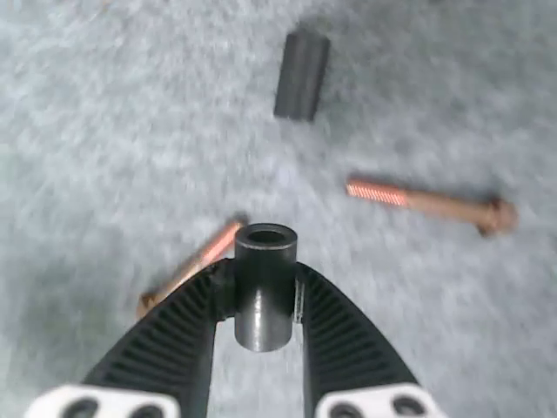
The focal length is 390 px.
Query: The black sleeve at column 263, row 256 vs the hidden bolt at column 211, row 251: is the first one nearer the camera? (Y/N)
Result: Y.
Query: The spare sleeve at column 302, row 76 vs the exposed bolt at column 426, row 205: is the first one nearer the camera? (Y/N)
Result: Y.
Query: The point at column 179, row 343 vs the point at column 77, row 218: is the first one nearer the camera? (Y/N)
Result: Y.
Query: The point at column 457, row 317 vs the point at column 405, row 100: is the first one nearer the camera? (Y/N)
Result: N.
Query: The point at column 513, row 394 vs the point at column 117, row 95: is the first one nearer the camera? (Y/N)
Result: N.
